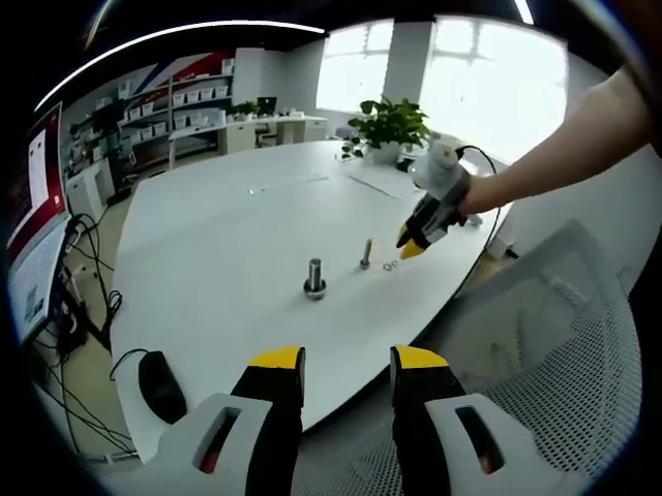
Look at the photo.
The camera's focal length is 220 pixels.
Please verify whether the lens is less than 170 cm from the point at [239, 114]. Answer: no
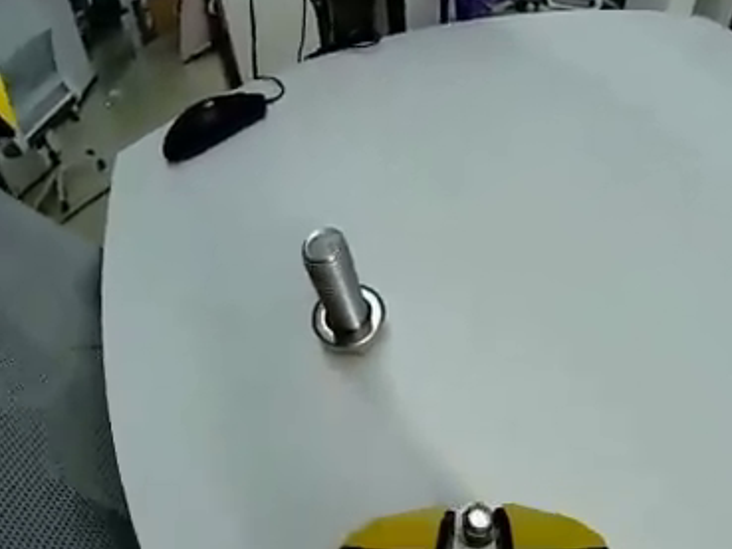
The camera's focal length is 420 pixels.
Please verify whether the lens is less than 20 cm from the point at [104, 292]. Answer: no
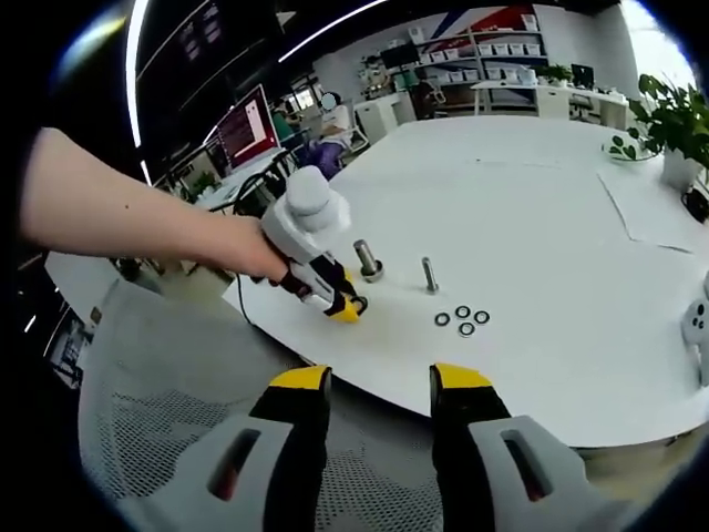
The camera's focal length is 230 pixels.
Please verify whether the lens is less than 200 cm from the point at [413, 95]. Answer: no
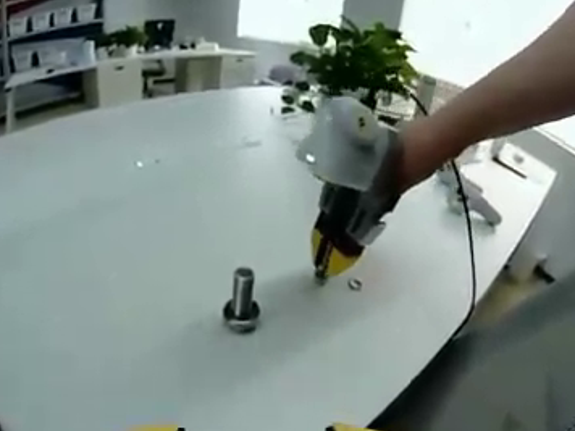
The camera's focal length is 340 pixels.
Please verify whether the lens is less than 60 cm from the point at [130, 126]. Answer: no
